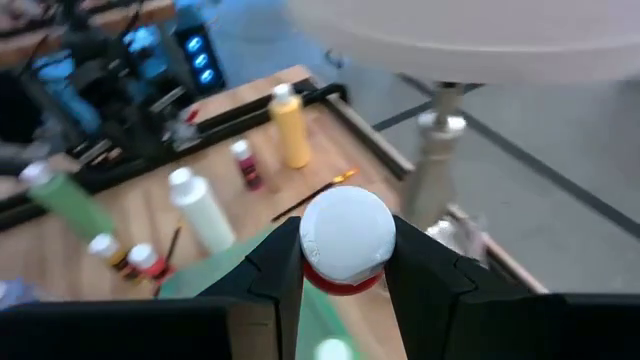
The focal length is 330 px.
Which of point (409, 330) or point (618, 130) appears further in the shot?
point (618, 130)

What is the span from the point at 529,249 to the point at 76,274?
1543mm

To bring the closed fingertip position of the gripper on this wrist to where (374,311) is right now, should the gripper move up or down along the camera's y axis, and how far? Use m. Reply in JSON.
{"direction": "down", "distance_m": 0.161}

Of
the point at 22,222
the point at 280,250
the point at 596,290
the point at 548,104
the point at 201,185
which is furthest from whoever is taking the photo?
the point at 548,104

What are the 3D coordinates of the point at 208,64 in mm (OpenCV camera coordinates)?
(-787, -815, 2316)

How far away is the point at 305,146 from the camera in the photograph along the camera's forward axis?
0.607 meters

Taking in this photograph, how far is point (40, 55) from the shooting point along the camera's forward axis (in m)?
1.250

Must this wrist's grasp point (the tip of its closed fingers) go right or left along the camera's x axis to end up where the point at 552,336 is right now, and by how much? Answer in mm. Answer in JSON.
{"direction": "right", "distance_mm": 18}

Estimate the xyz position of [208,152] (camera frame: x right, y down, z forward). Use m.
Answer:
(-0.233, -0.054, 0.687)

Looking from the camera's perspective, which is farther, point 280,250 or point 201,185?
point 201,185

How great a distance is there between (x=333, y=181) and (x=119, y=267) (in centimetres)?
36.0

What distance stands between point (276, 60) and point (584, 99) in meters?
2.185

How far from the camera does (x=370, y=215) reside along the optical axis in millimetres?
92

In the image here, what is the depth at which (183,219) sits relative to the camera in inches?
22.51

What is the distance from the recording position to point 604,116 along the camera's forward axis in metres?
1.848

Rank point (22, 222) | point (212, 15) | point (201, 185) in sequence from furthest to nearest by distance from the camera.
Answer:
point (212, 15) → point (22, 222) → point (201, 185)

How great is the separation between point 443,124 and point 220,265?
1.125 ft

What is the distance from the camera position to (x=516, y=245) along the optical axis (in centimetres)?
137.5

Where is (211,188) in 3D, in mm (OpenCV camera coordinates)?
(-203, 20, 616)

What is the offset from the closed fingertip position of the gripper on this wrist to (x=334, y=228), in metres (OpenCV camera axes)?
(-0.006, -0.004, -0.019)

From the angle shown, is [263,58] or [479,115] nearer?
[479,115]

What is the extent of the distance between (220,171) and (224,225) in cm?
18.4

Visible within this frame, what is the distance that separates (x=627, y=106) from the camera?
1882 mm

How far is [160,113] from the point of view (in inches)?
18.12

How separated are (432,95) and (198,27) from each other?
1.626m

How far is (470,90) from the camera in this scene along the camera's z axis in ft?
7.100

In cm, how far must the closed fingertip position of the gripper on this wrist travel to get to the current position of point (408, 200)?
27.6
